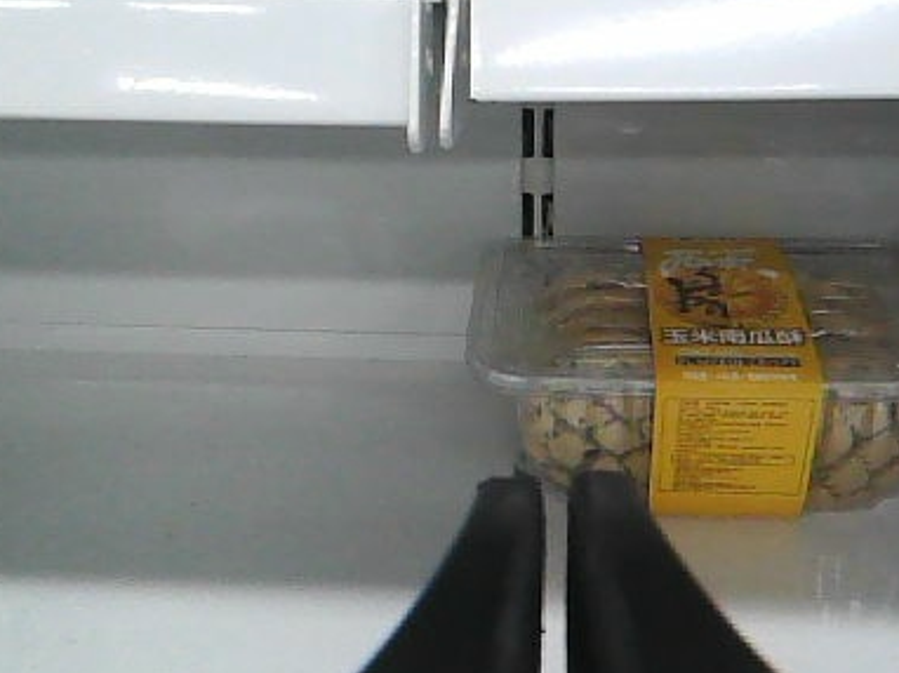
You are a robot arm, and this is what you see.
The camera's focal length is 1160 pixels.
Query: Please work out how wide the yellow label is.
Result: 75 millimeters
